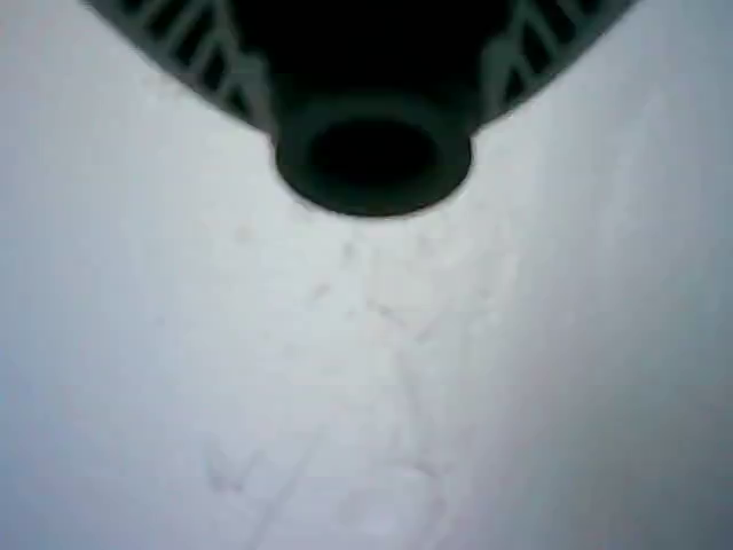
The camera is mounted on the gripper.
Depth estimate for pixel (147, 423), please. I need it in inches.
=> 8.9 in.
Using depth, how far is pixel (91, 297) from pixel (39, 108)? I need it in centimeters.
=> 8.2 cm.
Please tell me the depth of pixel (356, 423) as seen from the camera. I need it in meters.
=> 0.236 m.
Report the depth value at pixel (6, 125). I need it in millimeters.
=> 214 mm.
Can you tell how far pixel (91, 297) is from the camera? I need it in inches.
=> 8.7 in.
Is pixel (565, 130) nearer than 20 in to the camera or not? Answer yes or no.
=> Yes.
